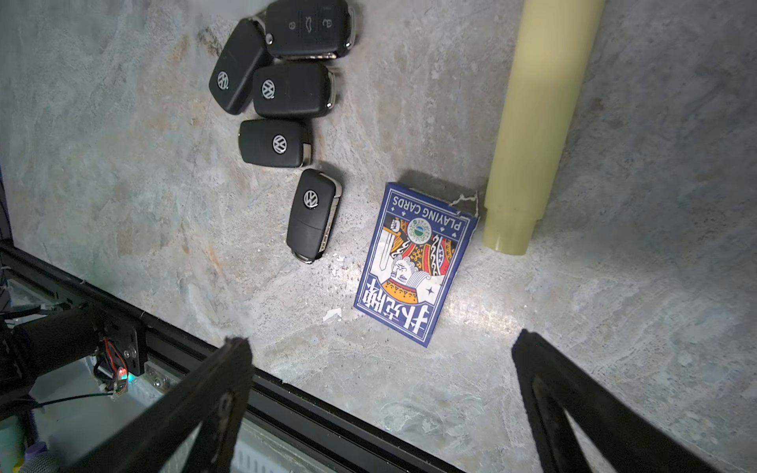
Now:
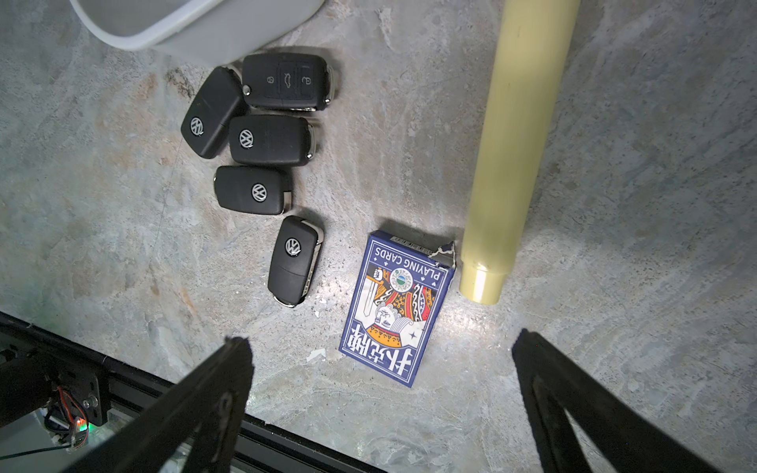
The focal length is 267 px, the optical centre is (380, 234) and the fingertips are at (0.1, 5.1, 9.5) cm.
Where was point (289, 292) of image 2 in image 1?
[307, 247]
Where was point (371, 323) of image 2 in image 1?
[387, 277]
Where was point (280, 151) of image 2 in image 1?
[301, 100]
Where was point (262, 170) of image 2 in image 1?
[283, 121]
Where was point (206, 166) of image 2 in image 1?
[232, 124]
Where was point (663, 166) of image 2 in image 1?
[735, 94]
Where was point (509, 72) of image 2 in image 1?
out of view
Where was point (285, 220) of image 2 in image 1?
[304, 172]
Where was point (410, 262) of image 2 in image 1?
[429, 211]
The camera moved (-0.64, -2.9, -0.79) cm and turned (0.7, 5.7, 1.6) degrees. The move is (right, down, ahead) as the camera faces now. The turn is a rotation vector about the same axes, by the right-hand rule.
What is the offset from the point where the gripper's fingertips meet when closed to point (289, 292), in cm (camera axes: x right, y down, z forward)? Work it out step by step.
Same point in image 1: (307, 247)
Lens distortion: small, but non-square pixels can throw off triangulation
Depth by eye ≈ 20.7 cm
Right of the camera ≈ -7.1 cm
Down from the camera ≈ 4.2 cm
From the fingertips = (right, down, depth) - fingertips = (-7.1, 4.2, 20.7) - (0.1, 5.1, 9.5) = (-7.2, -0.9, 11.2) cm
Would closing now pinch that exact spot? no
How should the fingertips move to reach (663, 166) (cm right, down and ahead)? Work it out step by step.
Same point in image 1: (735, 94)
Lens distortion: small
Without the rotation = (735, 94) rotated by (-0.7, -5.7, -1.6) degrees = (665, 105)
Shift in y = 105 - 166 = -61 px
Pixels from centre = 105 - 234 = -129 px
Depth = (focal length × move down - pixels from centre × move ahead) / shift = (267 × (-2.9) - (-129) × (-0.79)) / (-61) = (-774.3 - 101.91) / (-61) = -876.21 / (-61) = 14.4 cm
Right of the camera ≈ 15.3 cm
Down from the camera ≈ -3.4 cm
From the fingertips = (right, down, depth) - fingertips = (15.3, -3.4, 14.4) - (0.1, 5.1, 9.5) = (15.2, -8.5, 4.9) cm
Would closing now pinch that exact spot? no
